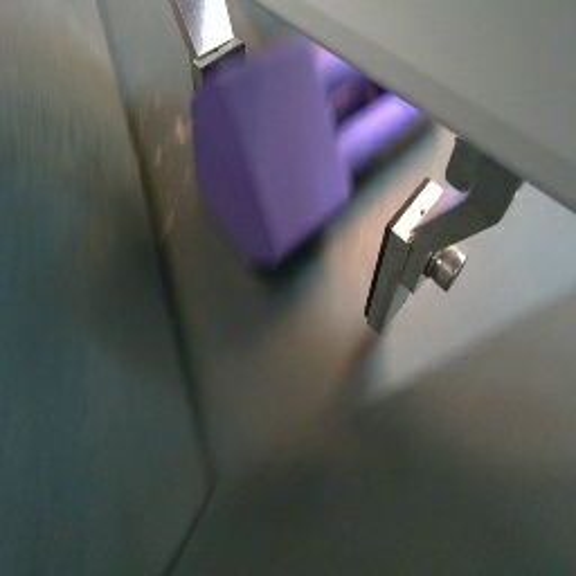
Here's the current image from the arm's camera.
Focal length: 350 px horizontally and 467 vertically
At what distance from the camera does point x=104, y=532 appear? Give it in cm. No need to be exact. Maybe 7 centimetres.
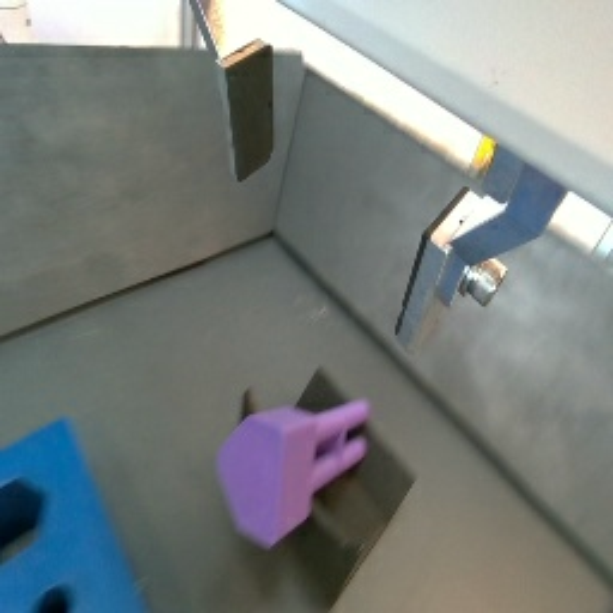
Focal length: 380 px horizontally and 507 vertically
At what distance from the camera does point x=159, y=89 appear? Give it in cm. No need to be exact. Maybe 46 centimetres.
